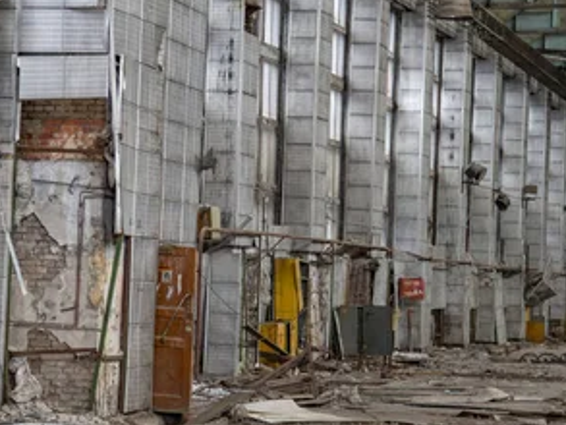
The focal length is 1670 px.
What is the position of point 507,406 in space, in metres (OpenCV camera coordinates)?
(2.98, 2.58, 22.37)

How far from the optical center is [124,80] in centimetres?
1852

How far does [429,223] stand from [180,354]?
70.8 ft

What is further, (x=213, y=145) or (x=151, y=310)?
(x=213, y=145)

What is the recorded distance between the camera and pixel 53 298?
18467 millimetres

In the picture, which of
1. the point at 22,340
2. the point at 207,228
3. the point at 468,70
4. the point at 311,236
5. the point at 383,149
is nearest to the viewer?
the point at 22,340

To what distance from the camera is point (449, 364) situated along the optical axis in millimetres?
34190

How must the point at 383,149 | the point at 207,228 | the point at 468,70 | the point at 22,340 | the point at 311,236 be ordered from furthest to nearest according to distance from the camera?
1. the point at 468,70
2. the point at 383,149
3. the point at 311,236
4. the point at 207,228
5. the point at 22,340

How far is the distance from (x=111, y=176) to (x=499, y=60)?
28.3 metres

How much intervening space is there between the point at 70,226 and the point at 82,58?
187cm

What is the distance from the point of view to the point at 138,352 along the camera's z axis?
19114mm

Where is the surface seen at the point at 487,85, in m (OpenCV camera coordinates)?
(5.49, -3.39, 44.82)

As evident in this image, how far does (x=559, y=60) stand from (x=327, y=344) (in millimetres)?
21577

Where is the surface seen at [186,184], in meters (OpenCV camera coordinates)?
(-1.23, -0.36, 21.11)

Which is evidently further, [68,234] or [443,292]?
[443,292]

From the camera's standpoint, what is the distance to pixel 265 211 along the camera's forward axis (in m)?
29.1

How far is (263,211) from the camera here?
29.0 m

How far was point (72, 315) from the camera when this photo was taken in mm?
18512

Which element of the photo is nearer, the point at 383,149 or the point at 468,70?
the point at 383,149

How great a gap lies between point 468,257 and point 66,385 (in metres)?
24.7

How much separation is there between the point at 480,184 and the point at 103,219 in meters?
25.7

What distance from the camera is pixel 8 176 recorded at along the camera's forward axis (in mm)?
18224

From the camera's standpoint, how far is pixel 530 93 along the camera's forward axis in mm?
50642
